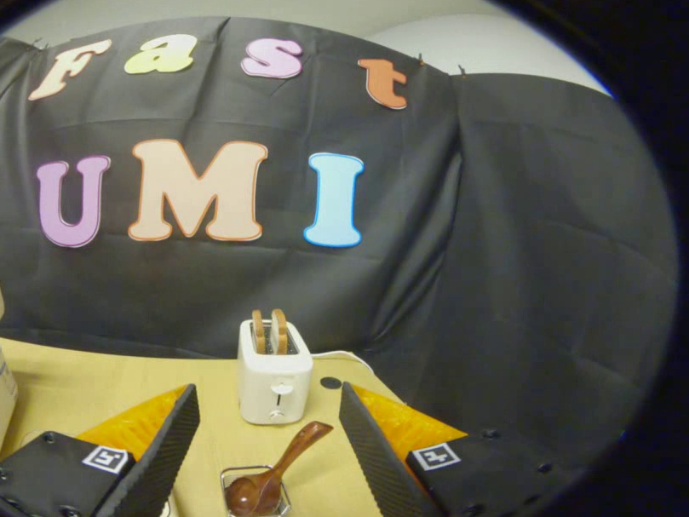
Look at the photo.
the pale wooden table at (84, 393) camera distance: 0.30 metres
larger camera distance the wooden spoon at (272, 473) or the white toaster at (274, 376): the white toaster
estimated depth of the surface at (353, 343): 0.83 metres
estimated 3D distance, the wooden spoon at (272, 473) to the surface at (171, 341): 0.62 metres
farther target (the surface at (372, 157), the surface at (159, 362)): the surface at (372, 157)
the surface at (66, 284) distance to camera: 0.46 metres
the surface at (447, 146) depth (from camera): 0.91 metres
